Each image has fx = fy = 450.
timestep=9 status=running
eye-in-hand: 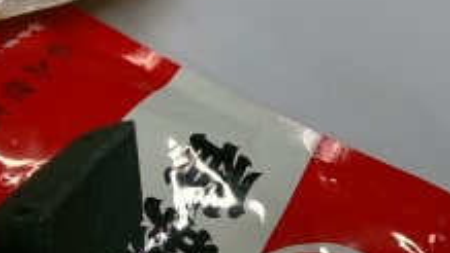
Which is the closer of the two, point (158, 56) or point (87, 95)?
point (87, 95)

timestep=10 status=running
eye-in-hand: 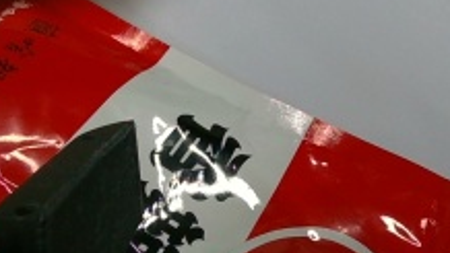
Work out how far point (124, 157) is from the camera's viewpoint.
0.09m

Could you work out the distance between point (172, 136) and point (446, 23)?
0.13m

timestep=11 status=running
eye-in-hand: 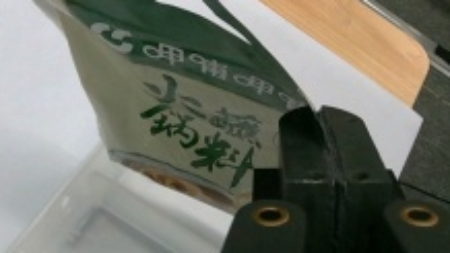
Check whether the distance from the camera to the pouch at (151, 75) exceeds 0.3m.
no

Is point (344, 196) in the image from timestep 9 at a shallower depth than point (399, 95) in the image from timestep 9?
yes

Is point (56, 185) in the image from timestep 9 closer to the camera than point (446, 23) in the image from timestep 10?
yes

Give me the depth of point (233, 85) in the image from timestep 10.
0.16m

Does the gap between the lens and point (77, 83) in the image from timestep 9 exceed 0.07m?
yes

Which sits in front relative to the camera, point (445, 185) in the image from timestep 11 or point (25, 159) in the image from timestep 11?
point (25, 159) in the image from timestep 11

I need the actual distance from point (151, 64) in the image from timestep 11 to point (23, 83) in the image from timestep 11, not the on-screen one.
0.23m

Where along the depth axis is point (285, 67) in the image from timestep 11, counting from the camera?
0.37m

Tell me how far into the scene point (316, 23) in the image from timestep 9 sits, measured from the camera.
0.19m

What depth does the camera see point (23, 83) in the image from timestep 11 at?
0.32m

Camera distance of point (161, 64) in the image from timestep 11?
0.12m

